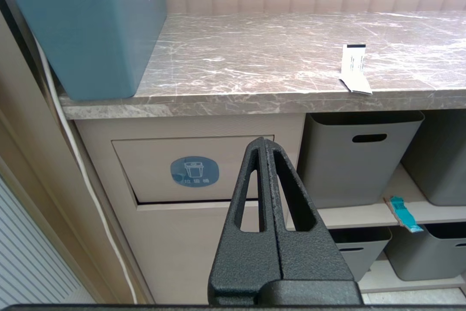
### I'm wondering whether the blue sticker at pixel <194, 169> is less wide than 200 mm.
Yes

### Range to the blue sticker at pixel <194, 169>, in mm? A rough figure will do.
I'd estimate 596 mm.

